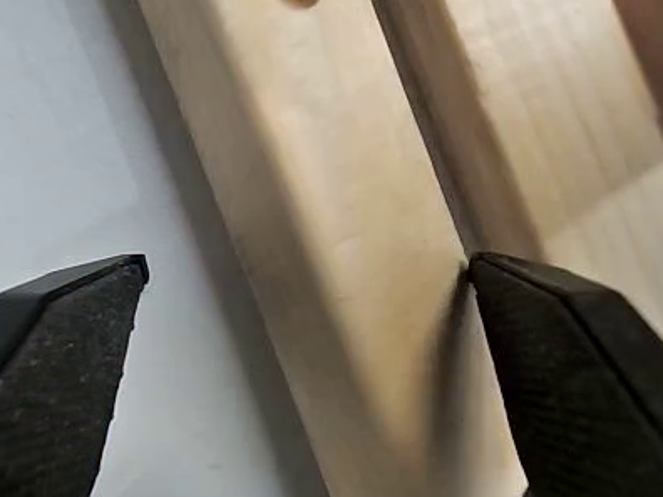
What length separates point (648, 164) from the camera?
10.9 centimetres

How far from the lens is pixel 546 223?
99 mm

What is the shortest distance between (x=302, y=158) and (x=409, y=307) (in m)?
0.032

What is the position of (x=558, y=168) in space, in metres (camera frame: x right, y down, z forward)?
(0.043, -0.016, 0.101)

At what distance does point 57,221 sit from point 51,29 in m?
0.038

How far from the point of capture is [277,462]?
10.8cm

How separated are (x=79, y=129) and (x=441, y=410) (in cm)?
8.8

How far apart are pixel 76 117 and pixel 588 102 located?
10.2 cm

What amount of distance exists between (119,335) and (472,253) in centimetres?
6.9

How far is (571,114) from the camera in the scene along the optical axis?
0.336 ft

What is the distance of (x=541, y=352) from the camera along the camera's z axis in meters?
0.074

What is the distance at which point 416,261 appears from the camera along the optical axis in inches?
3.68

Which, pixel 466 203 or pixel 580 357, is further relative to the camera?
pixel 466 203

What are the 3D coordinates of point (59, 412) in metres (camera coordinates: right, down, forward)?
(-0.036, 0.022, 0.066)

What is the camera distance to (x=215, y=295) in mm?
106

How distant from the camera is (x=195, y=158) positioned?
4.13 inches

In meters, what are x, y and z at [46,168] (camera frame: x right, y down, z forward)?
(-0.057, -0.016, 0.097)

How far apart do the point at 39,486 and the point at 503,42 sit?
0.103m

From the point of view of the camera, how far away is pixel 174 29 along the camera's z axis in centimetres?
9.2

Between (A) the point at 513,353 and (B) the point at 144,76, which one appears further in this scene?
(B) the point at 144,76

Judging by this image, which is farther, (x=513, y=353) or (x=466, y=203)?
(x=466, y=203)
